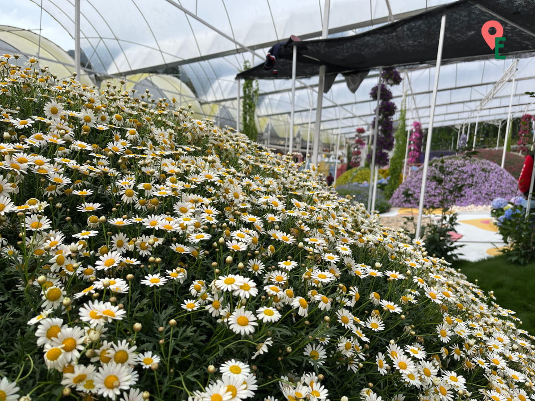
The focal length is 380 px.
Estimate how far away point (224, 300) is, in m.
2.033
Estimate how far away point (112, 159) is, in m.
2.710
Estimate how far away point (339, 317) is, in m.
2.197
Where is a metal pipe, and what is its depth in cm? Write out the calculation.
Pixel: (430, 123)
Opposite edges: (417, 237), (444, 14)
Span in the image = sqrt((444 - 417)^2 + (237 - 14)^2) = 225 px
Actual span ≈ 292.1 cm
Depth = focal length * actual span / span in the image = 380 * 292.1 / 225 = 493.3 cm
